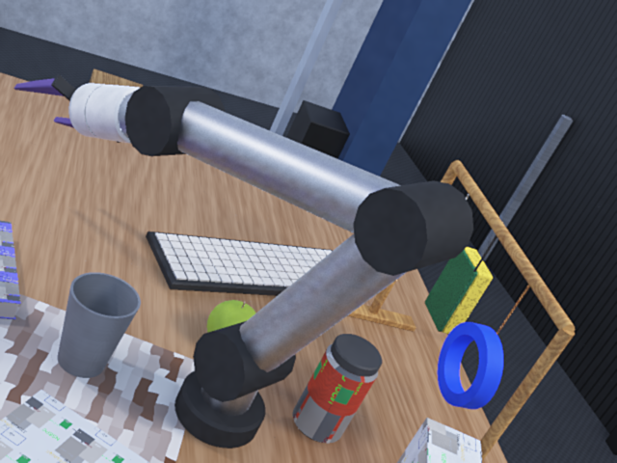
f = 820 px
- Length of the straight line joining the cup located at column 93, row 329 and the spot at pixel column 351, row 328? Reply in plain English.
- I'd say 49.9 cm.
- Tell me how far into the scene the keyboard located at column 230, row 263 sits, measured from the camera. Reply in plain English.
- I'd say 130.1 cm.
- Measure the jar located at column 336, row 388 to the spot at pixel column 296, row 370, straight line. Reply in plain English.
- I get 16.3 cm.
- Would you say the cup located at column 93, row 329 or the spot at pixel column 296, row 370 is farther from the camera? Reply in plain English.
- The spot at pixel column 296, row 370 sits farther back.
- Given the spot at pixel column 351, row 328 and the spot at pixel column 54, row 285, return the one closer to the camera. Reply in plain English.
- The spot at pixel column 54, row 285, by the look of it.
